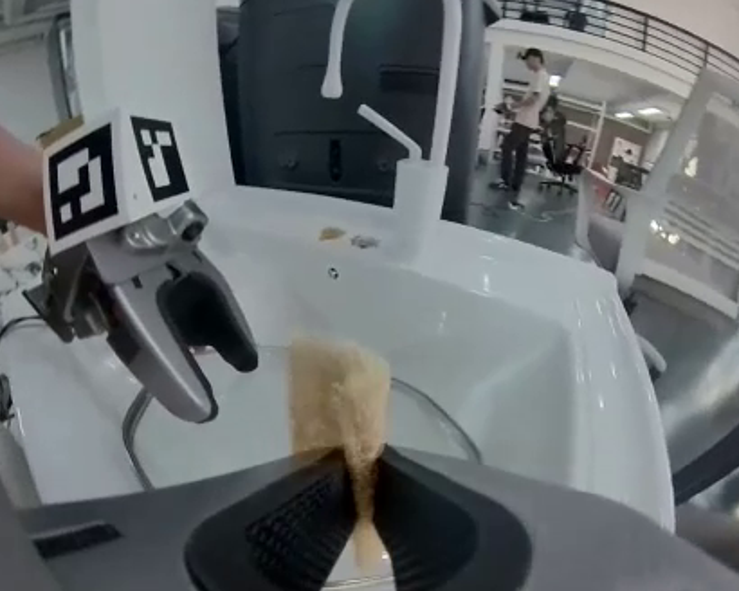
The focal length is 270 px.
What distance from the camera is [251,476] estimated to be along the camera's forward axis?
69 millimetres

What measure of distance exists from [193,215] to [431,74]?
49.1 cm

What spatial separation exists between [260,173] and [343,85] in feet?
0.959

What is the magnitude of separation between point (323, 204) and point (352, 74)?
270 mm

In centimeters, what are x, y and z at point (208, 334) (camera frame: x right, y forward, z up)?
(-13.8, 20.9, -3.2)

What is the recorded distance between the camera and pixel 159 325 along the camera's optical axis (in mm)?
133

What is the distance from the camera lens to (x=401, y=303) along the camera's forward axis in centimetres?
34.1

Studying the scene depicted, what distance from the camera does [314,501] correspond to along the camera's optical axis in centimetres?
7.1

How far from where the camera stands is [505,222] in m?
2.315

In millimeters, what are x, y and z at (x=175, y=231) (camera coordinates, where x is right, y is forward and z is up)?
(-130, 157, 44)

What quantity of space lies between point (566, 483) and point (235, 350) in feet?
0.874

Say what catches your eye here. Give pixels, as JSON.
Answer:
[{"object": "sponge", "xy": [337, 391]}]

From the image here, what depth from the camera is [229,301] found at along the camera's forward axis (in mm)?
214

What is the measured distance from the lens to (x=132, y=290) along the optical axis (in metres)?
0.125

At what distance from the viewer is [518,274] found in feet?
0.985

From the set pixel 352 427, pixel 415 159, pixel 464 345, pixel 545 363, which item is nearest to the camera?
pixel 352 427

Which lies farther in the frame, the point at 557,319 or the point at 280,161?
the point at 280,161
